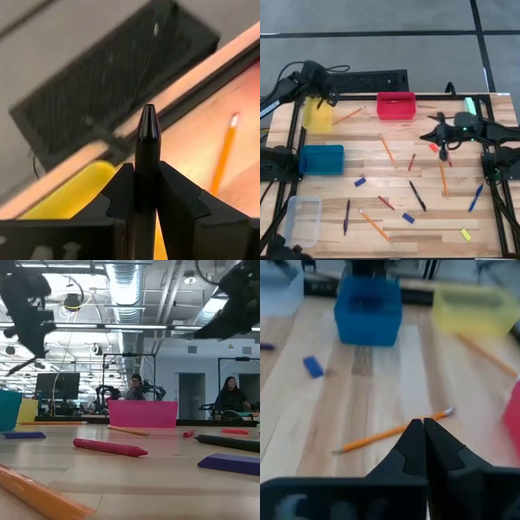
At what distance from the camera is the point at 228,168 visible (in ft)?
0.901

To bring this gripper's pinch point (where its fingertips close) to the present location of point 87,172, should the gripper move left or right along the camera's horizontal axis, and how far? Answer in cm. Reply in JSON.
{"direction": "left", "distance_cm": 4.9}

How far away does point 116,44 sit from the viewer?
0.667 m

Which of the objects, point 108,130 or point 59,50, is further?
point 59,50

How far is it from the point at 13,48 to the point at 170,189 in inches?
64.58

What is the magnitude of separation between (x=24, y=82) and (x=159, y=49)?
1.000 m

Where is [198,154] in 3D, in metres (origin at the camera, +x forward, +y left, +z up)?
(0.283, -0.082, -0.030)

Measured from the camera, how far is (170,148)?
0.290m

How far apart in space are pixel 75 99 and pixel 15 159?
77.8 centimetres

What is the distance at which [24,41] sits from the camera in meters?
1.441

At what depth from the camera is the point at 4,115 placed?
1.302 metres

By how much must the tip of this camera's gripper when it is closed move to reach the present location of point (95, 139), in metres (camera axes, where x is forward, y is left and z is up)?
(0.169, 0.048, 0.008)

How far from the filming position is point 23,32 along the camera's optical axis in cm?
146.7

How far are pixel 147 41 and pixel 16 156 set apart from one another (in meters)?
0.946

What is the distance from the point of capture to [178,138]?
0.960ft

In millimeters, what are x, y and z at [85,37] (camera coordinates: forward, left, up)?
(1383, 265, 547)

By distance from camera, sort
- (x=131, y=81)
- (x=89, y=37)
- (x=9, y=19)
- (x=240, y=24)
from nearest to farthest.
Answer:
(x=131, y=81) < (x=240, y=24) < (x=89, y=37) < (x=9, y=19)

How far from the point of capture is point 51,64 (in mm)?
1360

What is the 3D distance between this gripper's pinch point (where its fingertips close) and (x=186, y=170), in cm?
18.3

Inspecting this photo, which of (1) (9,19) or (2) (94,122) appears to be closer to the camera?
(2) (94,122)

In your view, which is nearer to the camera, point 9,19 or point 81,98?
point 81,98

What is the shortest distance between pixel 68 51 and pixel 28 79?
11.17 inches

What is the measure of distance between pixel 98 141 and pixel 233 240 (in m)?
0.242

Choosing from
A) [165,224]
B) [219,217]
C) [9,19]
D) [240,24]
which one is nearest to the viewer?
[219,217]

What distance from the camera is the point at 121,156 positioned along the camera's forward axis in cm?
27.4

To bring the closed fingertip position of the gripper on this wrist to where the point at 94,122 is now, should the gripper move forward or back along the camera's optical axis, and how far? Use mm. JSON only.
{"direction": "forward", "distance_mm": 172}

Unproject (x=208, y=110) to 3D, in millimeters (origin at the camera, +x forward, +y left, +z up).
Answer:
(299, -99, 25)
